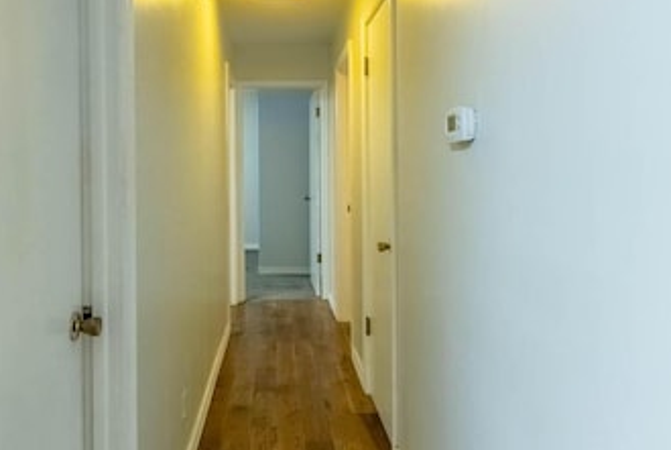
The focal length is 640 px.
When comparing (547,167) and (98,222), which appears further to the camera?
(98,222)

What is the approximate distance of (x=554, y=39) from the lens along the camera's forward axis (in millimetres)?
1155

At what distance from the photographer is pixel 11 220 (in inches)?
39.1

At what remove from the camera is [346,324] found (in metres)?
5.01

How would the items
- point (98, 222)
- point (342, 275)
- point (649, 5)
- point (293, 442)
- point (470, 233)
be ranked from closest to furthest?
point (649, 5) → point (98, 222) → point (470, 233) → point (293, 442) → point (342, 275)

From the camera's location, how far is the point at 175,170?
2.31 m

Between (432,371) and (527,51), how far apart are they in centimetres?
118

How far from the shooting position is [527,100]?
1289mm

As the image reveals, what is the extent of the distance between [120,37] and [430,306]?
4.16ft

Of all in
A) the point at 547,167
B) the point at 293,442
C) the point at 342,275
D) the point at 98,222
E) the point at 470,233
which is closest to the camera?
the point at 547,167

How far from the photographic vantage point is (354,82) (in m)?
3.81

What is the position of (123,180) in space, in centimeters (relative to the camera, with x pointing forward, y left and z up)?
(146, 50, 11)

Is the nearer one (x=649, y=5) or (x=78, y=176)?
(x=649, y=5)

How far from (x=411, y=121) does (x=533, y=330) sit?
1201 millimetres

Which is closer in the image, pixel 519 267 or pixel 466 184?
pixel 519 267

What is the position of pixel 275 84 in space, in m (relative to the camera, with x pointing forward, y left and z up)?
(5.27, 0.51, 1.18)

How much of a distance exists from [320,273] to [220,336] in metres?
2.29

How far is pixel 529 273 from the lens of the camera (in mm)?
1316

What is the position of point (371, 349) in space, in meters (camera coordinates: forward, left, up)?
(3.52, -0.18, -0.65)

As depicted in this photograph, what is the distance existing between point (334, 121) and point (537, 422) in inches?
158

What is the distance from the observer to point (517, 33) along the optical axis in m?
1.32

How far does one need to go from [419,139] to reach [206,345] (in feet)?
5.43

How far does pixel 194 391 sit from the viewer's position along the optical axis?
2.79 meters
